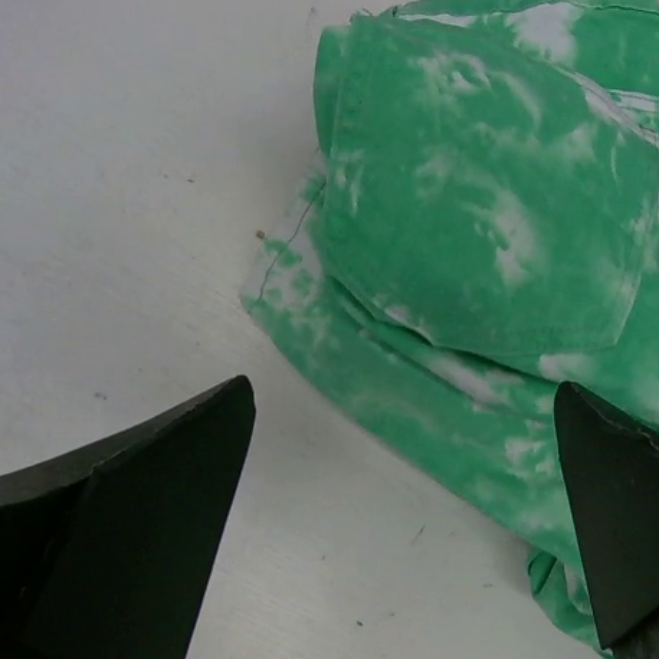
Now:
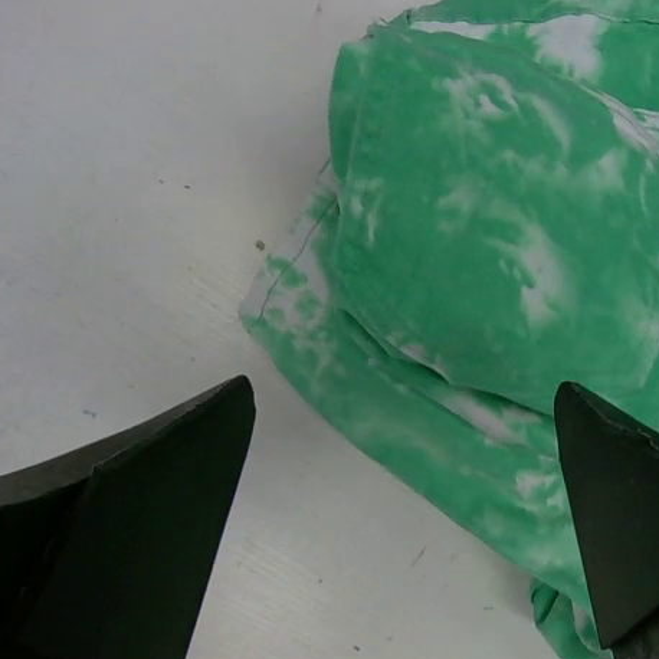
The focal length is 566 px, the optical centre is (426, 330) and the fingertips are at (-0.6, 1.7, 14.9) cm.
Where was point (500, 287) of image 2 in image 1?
[475, 248]
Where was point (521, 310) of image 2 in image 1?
[496, 269]
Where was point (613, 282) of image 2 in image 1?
[585, 245]
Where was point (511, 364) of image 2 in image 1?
[489, 323]
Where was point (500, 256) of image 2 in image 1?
[475, 220]
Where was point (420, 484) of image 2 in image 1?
[414, 454]
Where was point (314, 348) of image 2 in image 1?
[310, 324]
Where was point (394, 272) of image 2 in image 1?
[377, 237]
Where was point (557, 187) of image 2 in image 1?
[529, 157]
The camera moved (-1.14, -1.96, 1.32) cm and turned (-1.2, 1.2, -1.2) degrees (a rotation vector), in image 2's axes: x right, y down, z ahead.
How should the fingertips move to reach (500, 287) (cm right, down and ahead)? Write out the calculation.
Match in image 1: (475, 248)
Lens distortion: small
Without the rotation = (475, 248) rotated by (1.2, -1.2, 1.2) degrees = (465, 237)
Shift in y = 237 − 287 = -50 px
Pixels from centre = 237 − 330 = -93 px
Depth = (focal length × move down − pixels from centre × move ahead) ÷ shift = (566 × (-1.96) − (-93) × 1.32) ÷ (-50) = (-1109.36 − (-122.76)) ÷ (-50) = -986.6 ÷ (-50) = 19.7 cm
Right of the camera = (x − centre x) × depth ÷ focal length = (500 − 426) × 19.7 ÷ 566 = 2.6 cm
Down from the camera = (y − centre y) × depth ÷ focal length = (287 − 330) × 19.7 ÷ 566 = -1.5 cm
Offset = (right, down, depth) − fingertips = (2.6, -1.5, 19.7) − (-0.6, 1.7, 14.9) = (3.2, -3.2, 4.8) cm
Is that point where the fingertips would close? no
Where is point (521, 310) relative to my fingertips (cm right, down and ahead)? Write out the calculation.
Match in image 1: (496, 269)
Lens distortion: small
Without the rotation = (496, 269) rotated by (1.2, -1.2, 1.2) degrees = (486, 258)
Shift in y = 258 − 310 = -52 px
Pixels from centre = 258 − 330 = -72 px
Depth = (focal length × move down − pixels from centre × move ahead) ÷ shift = (566 × (-1.96) − (-72) × 1.32) ÷ (-52) = (-1109.36 − (-95.04)) ÷ (-52) = -1014.32 ÷ (-52) = 19.5 cm
Right of the camera = (x − centre x) × depth ÷ focal length = (521 − 426) × 19.5 ÷ 566 = 3.3 cm
Down from the camera = (y − centre y) × depth ÷ focal length = (310 − 330) × 19.5 ÷ 566 = -0.7 cm
Offset = (right, down, depth) − fingertips = (3.3, -0.7, 19.5) − (-0.6, 1.7, 14.9) = (3.9, -2.4, 4.6) cm
Is that point where the fingertips would close? no
